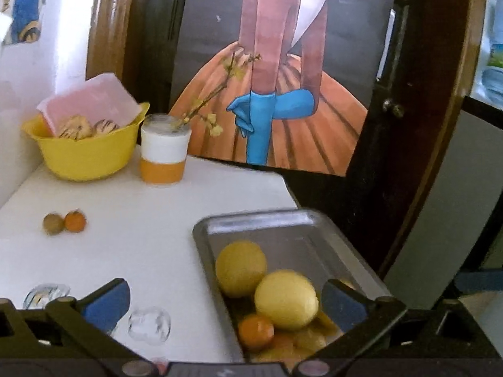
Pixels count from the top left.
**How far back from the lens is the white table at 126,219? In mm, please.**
403mm

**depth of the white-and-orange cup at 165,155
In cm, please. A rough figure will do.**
47cm

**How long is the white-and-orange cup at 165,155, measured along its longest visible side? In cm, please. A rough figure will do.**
12cm

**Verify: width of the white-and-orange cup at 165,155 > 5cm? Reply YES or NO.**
YES

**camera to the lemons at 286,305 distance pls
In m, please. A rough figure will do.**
0.26m

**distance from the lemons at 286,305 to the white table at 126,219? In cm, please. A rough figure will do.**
25cm

